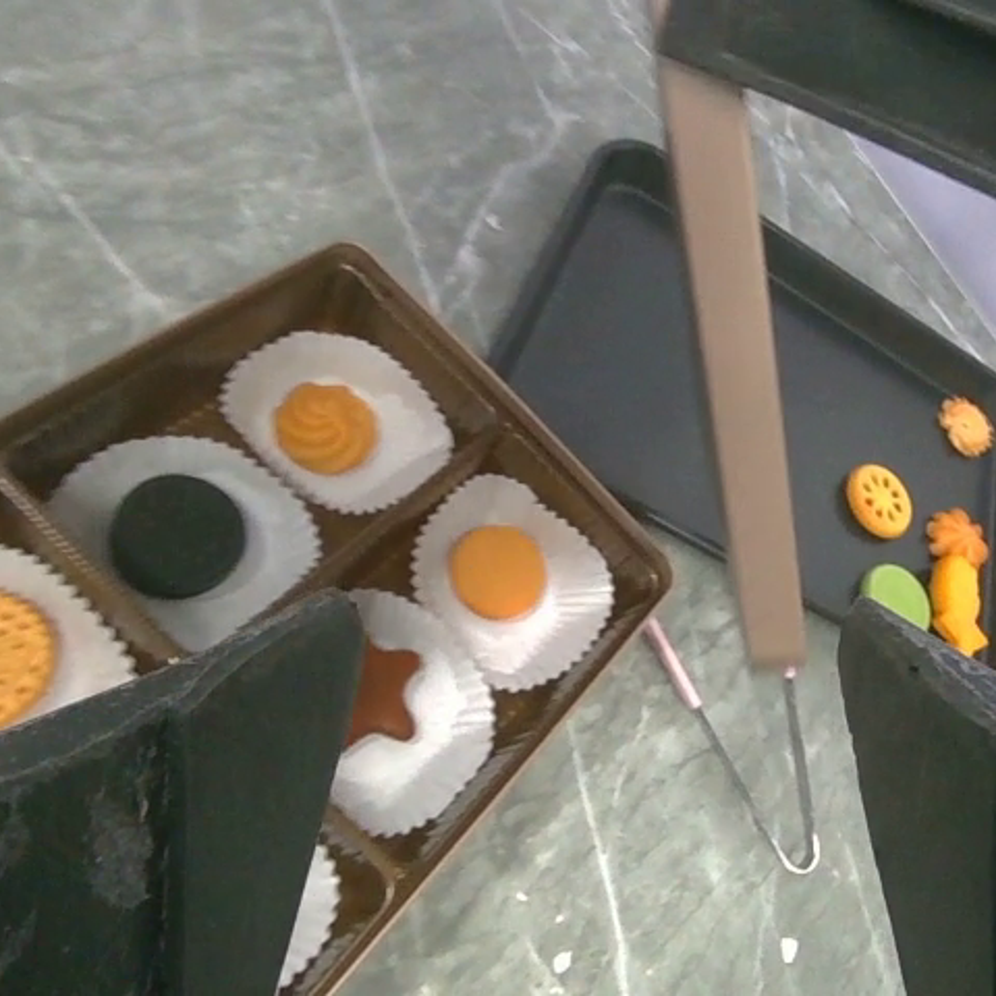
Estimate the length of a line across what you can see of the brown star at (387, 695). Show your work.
Actual span ≈ 3.1 cm
Opposite edges: (381, 732), (396, 651)
Span in pixels = √((396 - 381)² + (732 - 651)²) = 82 px
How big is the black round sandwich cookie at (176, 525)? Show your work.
Actual span ≈ 4.7 cm
Opposite edges: (176, 474), (176, 598)
Span in pixels = 598 - 474 = 124 px
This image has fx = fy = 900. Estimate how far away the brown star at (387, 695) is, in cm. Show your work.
Distance from the camera = focal length · actual span / span in pixels = 900 · 3.1 / 82 = 34.0 cm
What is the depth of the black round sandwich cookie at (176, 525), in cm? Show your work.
Distance from the camera = focal length · actual span / span in pixels = 900 · 4.7 / 124 = 34.1 cm
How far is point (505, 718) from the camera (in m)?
0.354
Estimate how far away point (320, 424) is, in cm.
37.2
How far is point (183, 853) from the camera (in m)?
0.091
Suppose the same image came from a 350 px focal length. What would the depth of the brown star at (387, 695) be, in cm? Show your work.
Distance from the camera = focal length · actual span / span in pixels = 350 · 3.1 / 82 = 13.2 cm
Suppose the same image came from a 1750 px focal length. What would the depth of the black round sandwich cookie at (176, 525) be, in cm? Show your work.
Distance from the camera = focal length · actual span / span in pixels = 1750 · 4.7 / 124 = 66.3 cm
